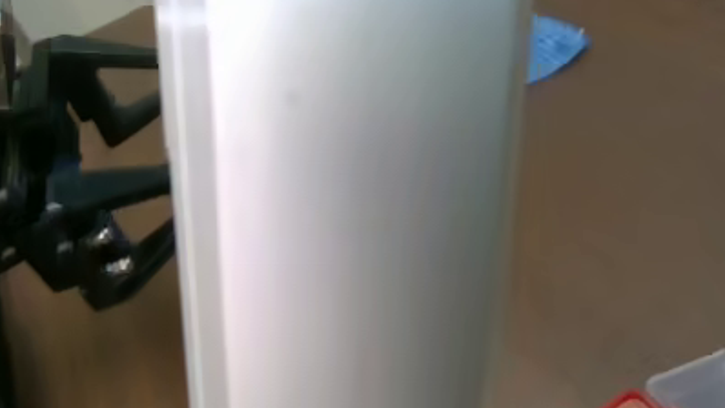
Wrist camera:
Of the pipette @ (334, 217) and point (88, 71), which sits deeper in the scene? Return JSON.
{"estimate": "point (88, 71)"}
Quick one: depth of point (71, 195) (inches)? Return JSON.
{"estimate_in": 9.7}
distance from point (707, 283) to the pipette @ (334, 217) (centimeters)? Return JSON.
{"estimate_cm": 39.5}
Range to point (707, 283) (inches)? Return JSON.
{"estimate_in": 14.8}
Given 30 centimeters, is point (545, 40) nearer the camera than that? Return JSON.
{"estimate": false}
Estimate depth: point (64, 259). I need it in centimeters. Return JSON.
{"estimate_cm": 25.2}
